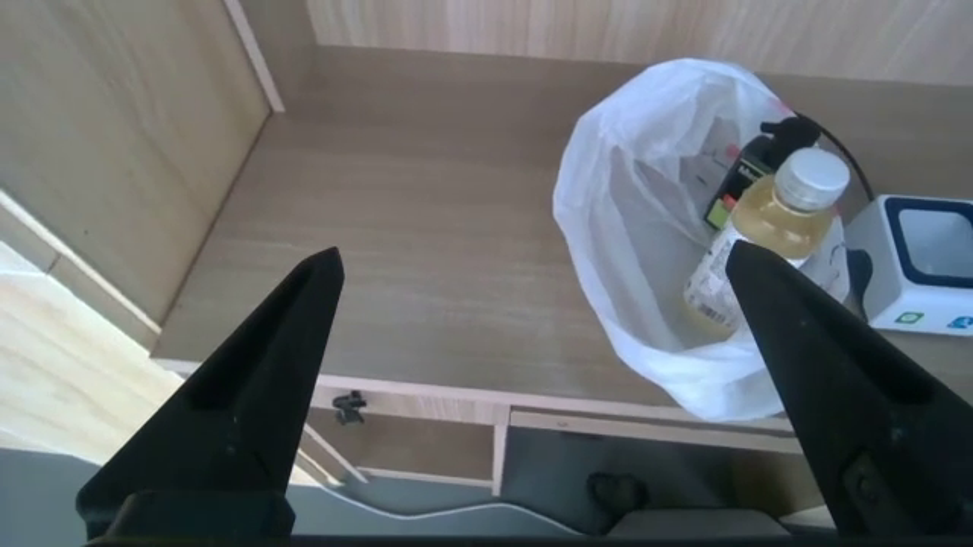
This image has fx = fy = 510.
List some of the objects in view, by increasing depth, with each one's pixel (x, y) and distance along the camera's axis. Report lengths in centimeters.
- clear plastic bottle: [788, 213]; 34.0 cm
- white electronic device: [919, 251]; 43.4 cm
- white plastic bag: [639, 172]; 54.8 cm

